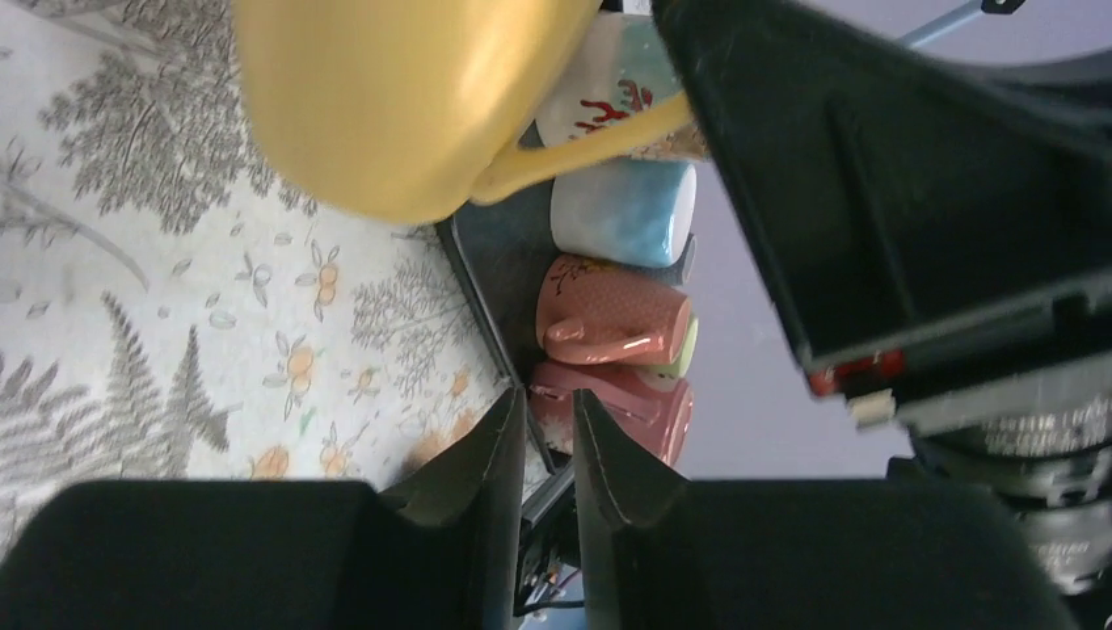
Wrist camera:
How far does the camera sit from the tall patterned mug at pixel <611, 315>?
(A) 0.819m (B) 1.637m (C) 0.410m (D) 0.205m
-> C
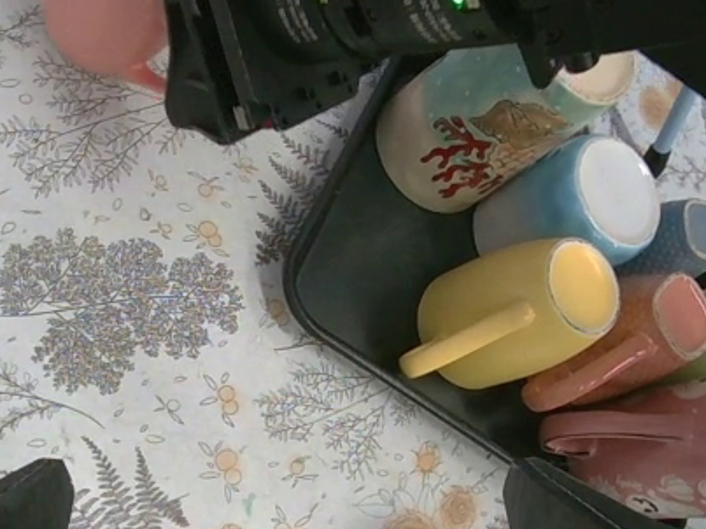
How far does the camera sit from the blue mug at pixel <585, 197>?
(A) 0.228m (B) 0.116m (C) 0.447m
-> C
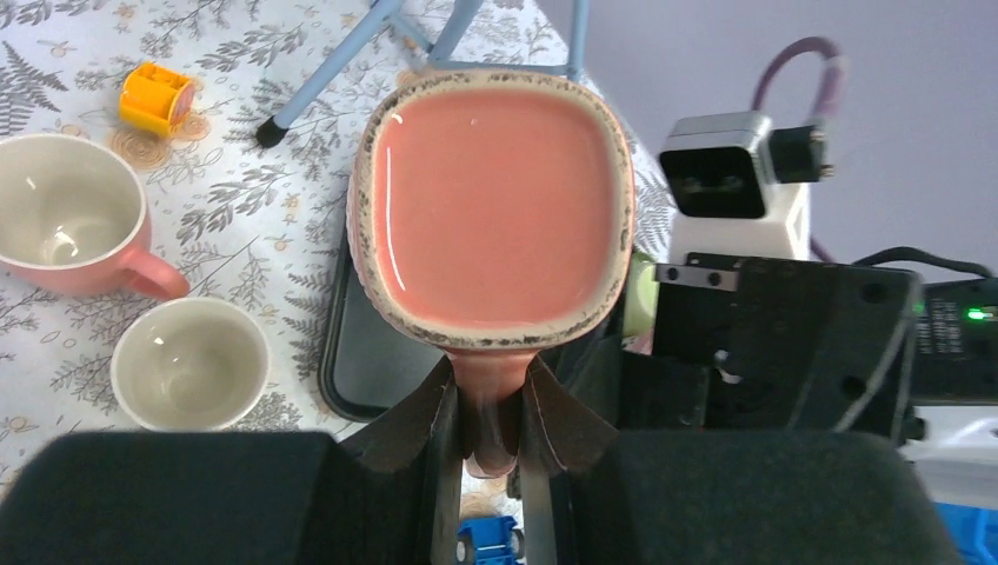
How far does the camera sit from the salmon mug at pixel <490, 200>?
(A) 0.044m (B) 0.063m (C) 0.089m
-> C
